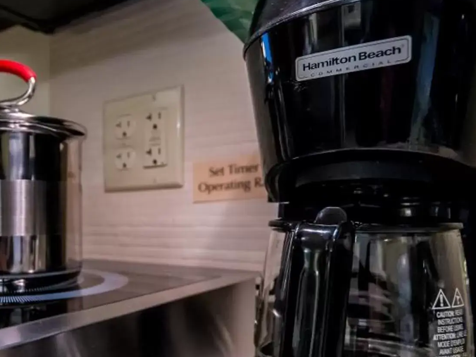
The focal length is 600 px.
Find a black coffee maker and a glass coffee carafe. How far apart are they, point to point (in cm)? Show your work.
Black coffee maker: at (384, 255), depth ≈ 31.0 cm
Glass coffee carafe: at (365, 321), depth ≈ 31.6 cm
Difference in the image plane ≈ 3.6 cm
Depth difference = 31.6 - 31.0 = 0.6 cm
Straight-line distance = sqrt(difference in the image plane^2 + depth difference^2) = sqrt(3.6^2 + 0.6^2) = 3.6 cm
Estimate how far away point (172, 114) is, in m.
0.636
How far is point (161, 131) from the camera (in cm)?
64.8
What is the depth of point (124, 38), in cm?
68.3
